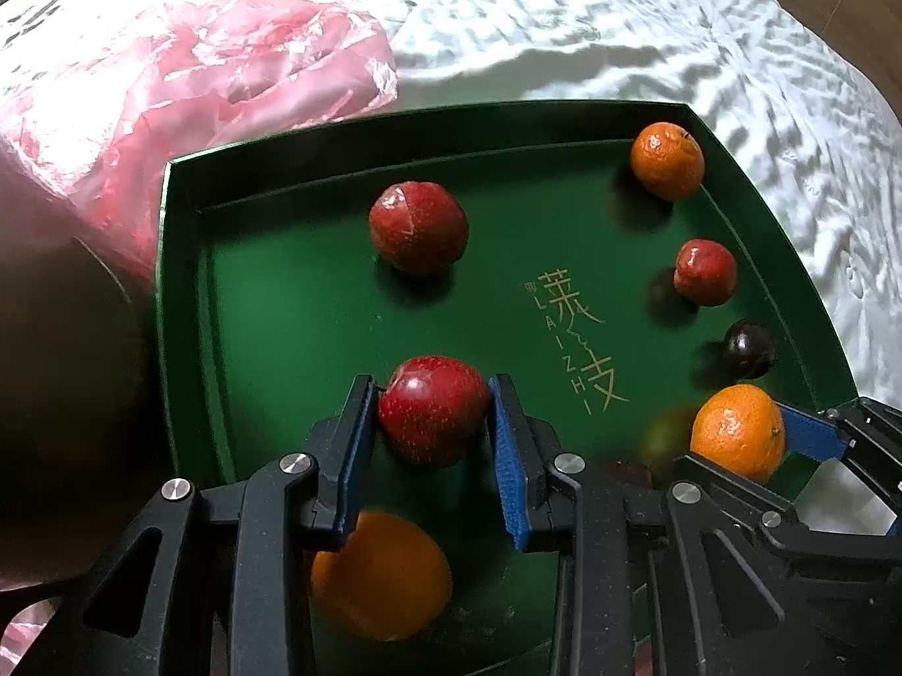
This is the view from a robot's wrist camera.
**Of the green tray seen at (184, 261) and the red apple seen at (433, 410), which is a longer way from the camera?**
The green tray

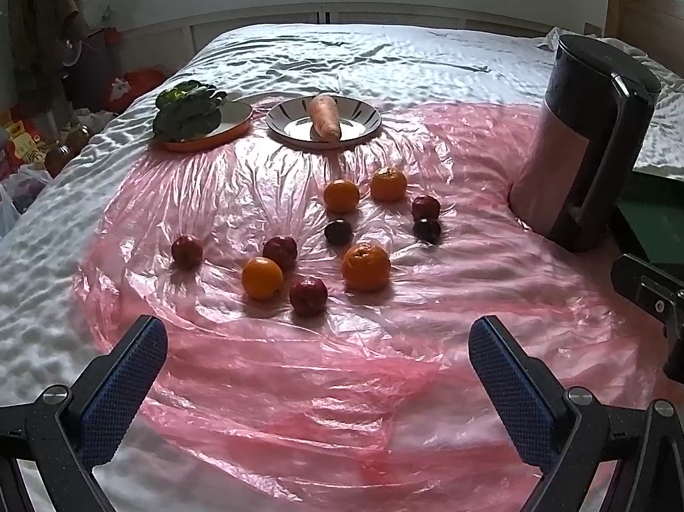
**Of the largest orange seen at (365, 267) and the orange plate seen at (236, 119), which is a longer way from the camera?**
The orange plate

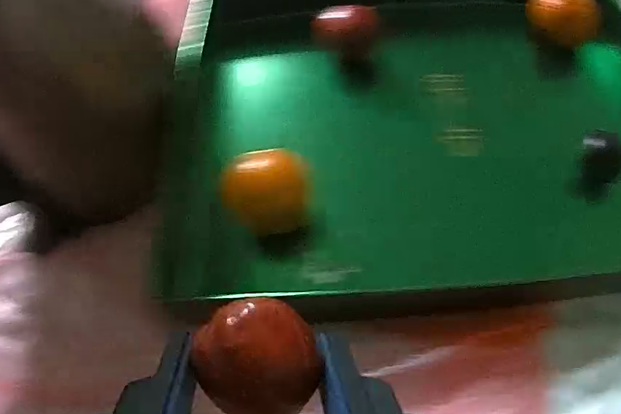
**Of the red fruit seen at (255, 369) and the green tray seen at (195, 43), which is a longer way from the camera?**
The green tray

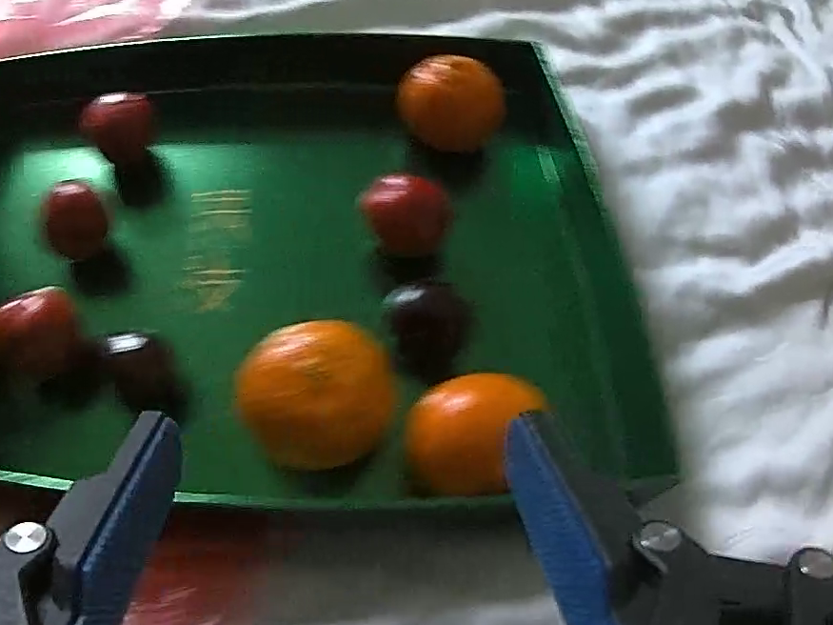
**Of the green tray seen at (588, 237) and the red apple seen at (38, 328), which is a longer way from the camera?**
The green tray

